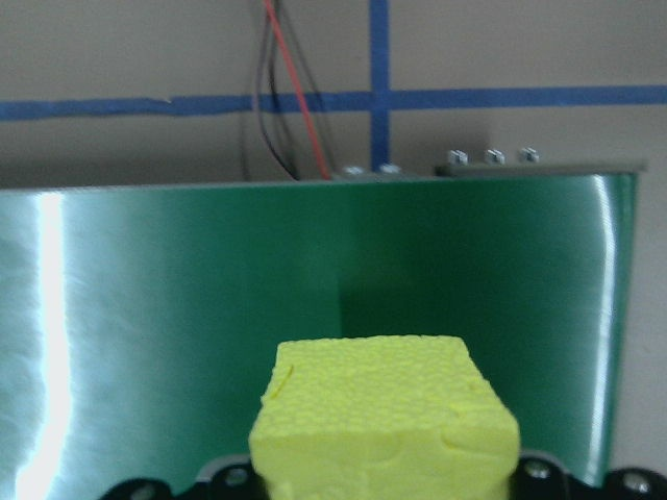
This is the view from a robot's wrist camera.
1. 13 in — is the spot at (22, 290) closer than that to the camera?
yes
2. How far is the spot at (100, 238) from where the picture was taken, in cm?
roughly 18.5 cm
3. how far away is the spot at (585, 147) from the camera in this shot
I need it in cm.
roughly 25.4 cm
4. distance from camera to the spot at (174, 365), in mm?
roughly 194 mm
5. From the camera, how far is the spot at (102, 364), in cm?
roughly 19.3 cm
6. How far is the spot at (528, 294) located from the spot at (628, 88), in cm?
roughly 13.9 cm
